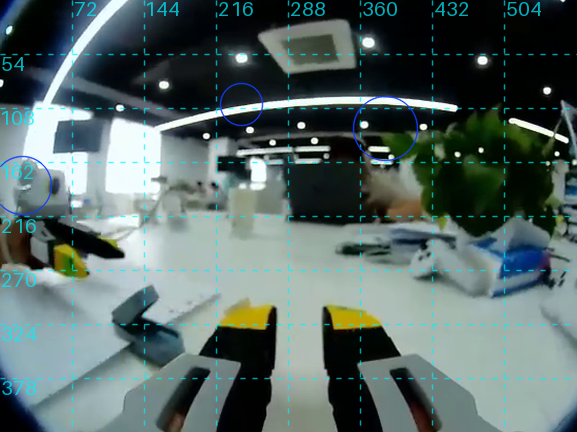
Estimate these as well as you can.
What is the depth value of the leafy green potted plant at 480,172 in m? 0.20 meters
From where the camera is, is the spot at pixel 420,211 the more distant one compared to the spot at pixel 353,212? yep
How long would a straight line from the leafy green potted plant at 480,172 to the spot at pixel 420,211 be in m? 0.81 meters
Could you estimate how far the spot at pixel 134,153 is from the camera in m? 4.23 meters
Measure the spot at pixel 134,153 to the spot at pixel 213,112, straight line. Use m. 2.20 meters
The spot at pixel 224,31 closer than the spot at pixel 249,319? nope
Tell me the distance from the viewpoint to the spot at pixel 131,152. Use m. 4.14 meters
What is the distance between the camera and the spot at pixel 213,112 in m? 4.56 meters
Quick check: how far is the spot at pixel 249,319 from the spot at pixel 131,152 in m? 5.75 meters
